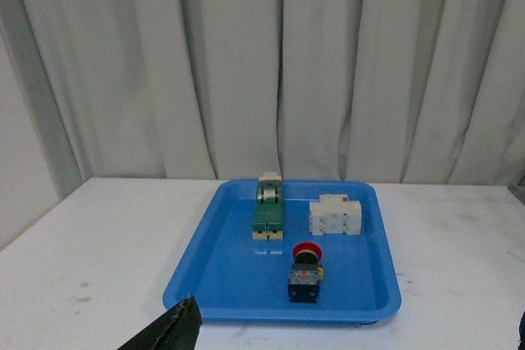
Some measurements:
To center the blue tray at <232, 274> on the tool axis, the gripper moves 12cm to the left and 25cm down.
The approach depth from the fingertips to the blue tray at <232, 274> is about 33cm.
